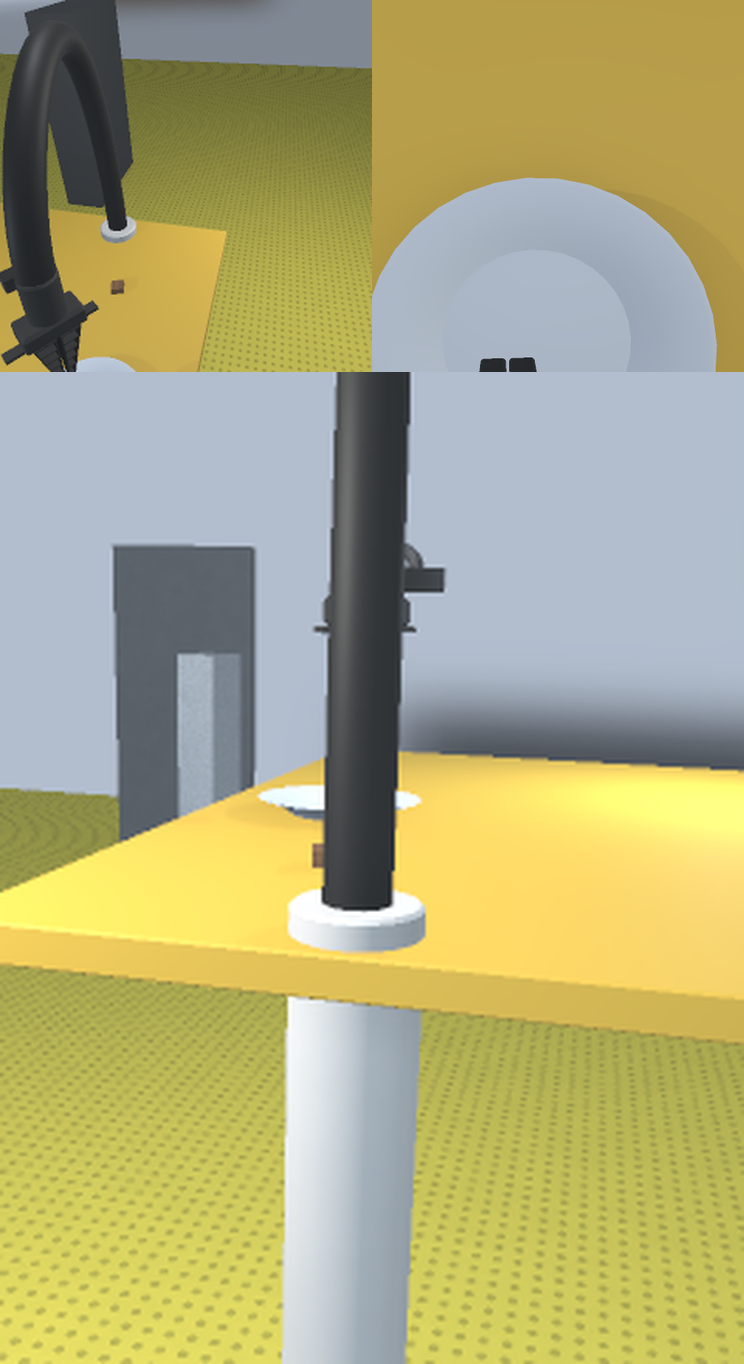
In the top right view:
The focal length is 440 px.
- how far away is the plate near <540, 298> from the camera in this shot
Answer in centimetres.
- 23.0 cm
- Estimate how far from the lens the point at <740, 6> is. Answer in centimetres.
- 23.7 cm
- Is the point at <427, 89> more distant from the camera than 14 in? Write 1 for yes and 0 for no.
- 0
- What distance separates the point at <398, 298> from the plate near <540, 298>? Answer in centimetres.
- 7.3 cm
